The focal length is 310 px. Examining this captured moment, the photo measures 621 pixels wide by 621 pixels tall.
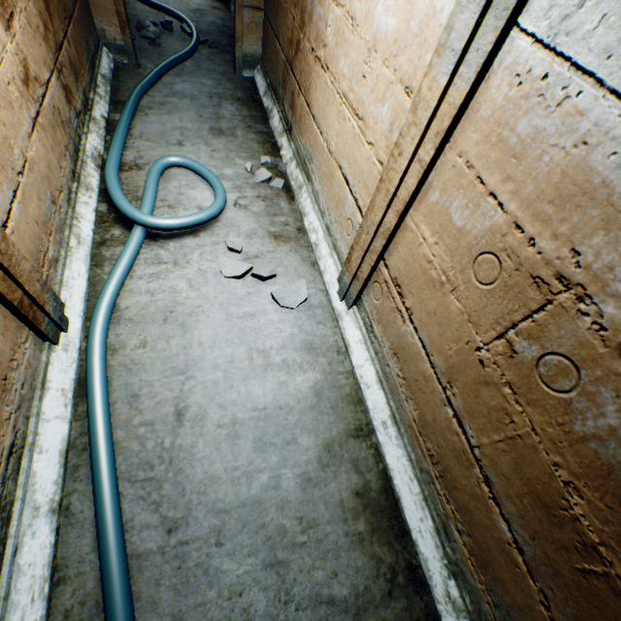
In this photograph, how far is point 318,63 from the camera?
2168 millimetres

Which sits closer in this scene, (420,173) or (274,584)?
(420,173)

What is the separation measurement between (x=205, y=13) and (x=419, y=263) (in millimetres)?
5850

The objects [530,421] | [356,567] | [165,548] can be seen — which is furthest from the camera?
[356,567]

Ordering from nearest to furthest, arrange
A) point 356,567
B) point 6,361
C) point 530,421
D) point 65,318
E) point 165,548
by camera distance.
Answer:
point 530,421, point 6,361, point 165,548, point 356,567, point 65,318

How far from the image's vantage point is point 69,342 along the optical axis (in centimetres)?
165

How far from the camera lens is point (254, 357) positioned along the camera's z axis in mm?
1892

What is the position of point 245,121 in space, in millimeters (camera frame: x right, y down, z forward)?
(-686, -2007, 3303)

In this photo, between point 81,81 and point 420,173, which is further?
point 81,81

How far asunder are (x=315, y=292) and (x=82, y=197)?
5.75 ft

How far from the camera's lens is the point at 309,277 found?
232 centimetres

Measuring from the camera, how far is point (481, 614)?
126cm

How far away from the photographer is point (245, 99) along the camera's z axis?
3.55 metres

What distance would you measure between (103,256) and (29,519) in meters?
1.48

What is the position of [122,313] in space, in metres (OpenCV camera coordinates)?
(-1.14, 0.02, 1.88)

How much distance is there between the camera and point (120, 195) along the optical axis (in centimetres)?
217

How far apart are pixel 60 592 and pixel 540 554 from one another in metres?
1.75

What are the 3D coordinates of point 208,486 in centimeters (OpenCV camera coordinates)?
(-49, 85, 149)

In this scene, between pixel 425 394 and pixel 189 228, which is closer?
pixel 425 394

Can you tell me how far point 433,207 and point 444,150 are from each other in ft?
0.67

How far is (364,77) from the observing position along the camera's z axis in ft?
5.36

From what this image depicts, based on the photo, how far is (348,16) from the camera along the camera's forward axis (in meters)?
1.71

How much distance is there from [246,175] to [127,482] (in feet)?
8.10
